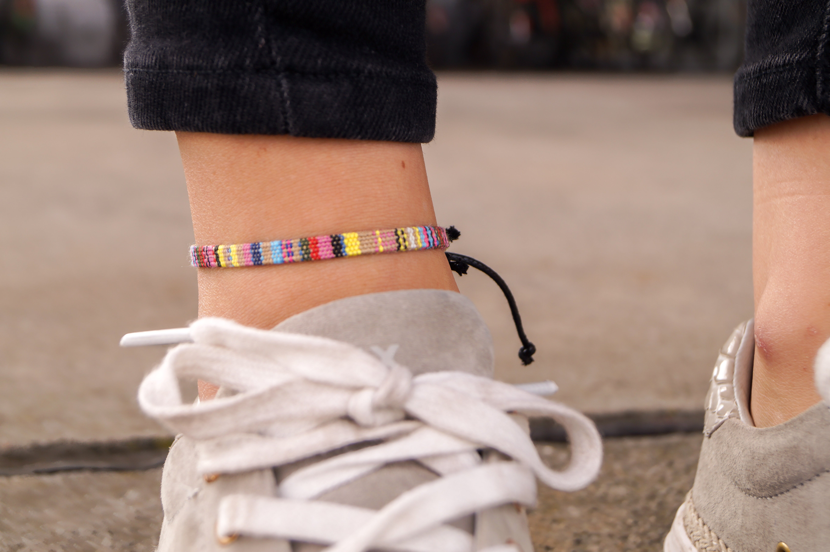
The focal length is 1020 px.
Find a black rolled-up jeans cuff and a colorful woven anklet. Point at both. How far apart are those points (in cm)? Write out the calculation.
Black rolled-up jeans cuff: pixel (285, 103), depth: about 26.8 cm
Colorful woven anklet: pixel (319, 246), depth: about 27.5 cm
Gap across the image: about 3.8 cm
Depth gap = 27.5 - 26.8 = 0.7 cm
Total distance = sqrt(gap across the image^2 + depth gap^2) = sqrt(3.8^2 + 0.7^2) = 3.9 cm
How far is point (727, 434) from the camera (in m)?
0.30
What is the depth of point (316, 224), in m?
0.28
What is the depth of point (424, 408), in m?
0.26
